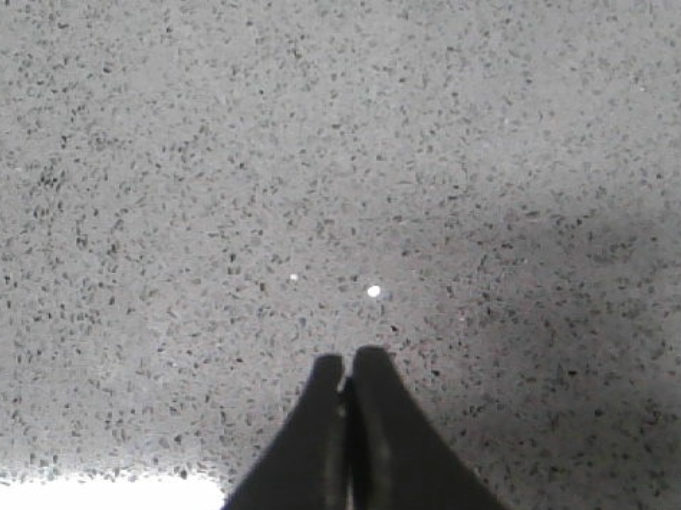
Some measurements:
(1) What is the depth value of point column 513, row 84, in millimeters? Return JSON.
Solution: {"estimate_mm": 259}
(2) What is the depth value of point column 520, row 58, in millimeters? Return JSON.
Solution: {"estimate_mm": 261}
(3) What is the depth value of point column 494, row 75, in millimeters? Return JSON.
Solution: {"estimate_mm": 260}
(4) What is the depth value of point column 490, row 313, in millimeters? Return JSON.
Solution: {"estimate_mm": 244}
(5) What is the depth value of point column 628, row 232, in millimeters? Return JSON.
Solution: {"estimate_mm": 249}
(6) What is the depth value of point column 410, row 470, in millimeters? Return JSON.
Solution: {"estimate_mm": 81}
